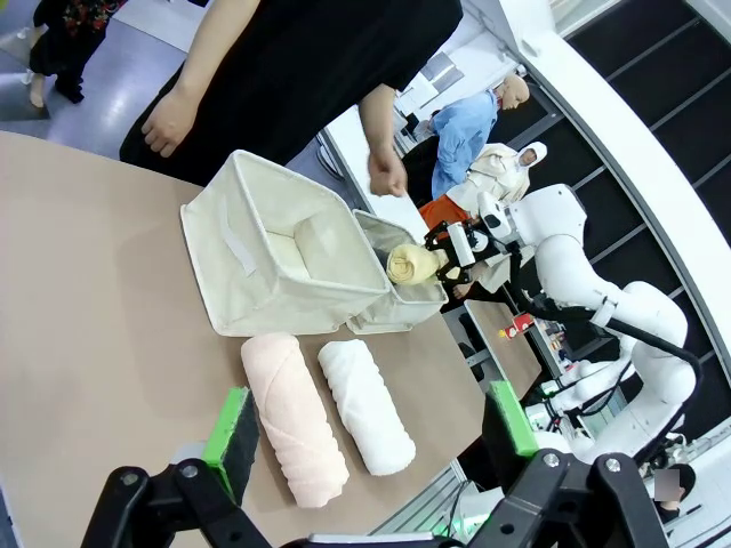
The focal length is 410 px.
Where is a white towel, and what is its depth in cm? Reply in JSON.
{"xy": [367, 410], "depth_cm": 57.5}
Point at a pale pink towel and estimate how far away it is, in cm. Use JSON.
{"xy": [292, 416], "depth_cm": 45.2}
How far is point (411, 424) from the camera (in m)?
0.760
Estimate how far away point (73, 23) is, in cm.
96.7
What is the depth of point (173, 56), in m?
2.233
